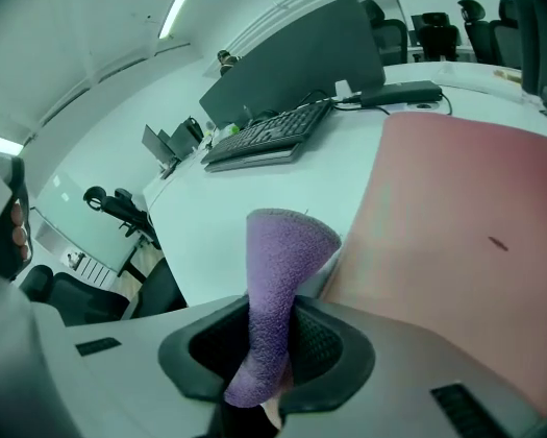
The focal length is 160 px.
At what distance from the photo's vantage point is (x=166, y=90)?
2.56 m

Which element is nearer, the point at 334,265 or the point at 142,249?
the point at 334,265

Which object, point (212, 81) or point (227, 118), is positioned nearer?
point (227, 118)

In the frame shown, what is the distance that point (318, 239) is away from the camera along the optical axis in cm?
9.5

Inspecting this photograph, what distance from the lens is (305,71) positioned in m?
0.34

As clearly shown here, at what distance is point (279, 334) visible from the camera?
0.252ft

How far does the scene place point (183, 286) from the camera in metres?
0.20

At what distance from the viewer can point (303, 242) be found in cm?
9.1

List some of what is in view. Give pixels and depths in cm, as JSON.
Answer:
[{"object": "purple cloth", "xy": [283, 267], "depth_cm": 8.3}]

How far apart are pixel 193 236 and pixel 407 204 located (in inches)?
12.50

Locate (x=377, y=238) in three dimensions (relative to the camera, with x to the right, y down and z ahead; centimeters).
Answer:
(8.6, 1.6, 11.7)

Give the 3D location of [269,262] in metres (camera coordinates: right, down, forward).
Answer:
(-0.002, 0.024, 0.086)

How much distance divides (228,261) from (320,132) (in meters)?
0.29

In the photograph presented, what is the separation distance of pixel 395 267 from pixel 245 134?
43.0 cm

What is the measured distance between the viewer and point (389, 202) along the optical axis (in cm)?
12.9

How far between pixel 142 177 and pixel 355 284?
12.813ft

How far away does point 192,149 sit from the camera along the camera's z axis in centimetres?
118.1
